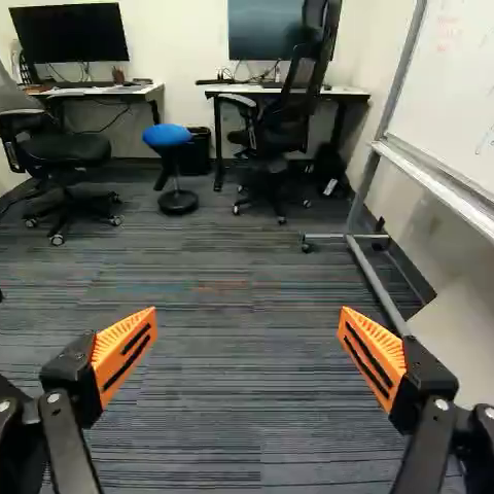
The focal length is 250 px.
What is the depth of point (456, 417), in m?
0.10
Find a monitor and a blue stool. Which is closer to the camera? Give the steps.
Monitor: at (77, 31), depth ≈ 180.0 cm
Blue stool: at (164, 138), depth ≈ 156.3 cm
Comparison: 156.3 < 180.0
Answer: blue stool
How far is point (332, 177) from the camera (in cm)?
214.5
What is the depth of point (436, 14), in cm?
82.9
